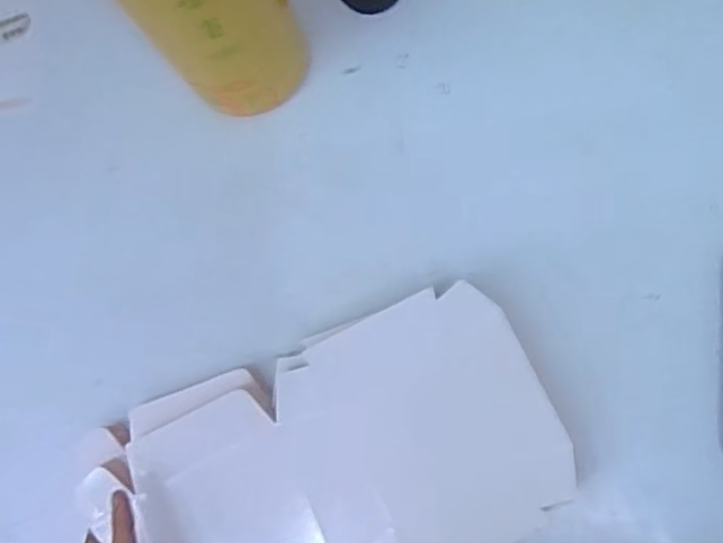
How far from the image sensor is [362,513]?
0.481 meters

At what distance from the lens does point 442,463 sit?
0.479 meters

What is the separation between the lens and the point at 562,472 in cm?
45.9

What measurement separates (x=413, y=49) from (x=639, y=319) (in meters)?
0.300

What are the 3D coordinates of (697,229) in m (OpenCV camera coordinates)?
(0.273, -0.034, 0.517)

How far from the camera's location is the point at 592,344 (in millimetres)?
511

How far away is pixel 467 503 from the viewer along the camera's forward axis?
1.544 ft

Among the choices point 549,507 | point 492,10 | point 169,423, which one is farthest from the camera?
point 492,10

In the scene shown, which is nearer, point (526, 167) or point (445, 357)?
point (445, 357)

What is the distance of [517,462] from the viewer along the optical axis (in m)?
0.470

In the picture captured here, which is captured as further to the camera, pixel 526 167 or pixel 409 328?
pixel 526 167

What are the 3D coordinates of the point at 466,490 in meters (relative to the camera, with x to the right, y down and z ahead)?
(0.074, 0.152, 0.472)

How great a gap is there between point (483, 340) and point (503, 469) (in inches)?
3.52

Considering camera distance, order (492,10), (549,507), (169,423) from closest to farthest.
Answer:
(549,507), (169,423), (492,10)

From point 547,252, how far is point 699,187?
13.9 centimetres

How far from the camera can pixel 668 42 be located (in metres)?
0.559

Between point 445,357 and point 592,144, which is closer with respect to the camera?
point 445,357

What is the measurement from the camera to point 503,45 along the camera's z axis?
22.80 inches

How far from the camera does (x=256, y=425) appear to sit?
498 millimetres

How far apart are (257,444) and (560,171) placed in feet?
1.045

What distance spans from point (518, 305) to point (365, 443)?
157mm

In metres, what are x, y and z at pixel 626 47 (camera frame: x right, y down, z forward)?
(0.236, -0.199, 0.564)

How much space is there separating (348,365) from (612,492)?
0.716 feet
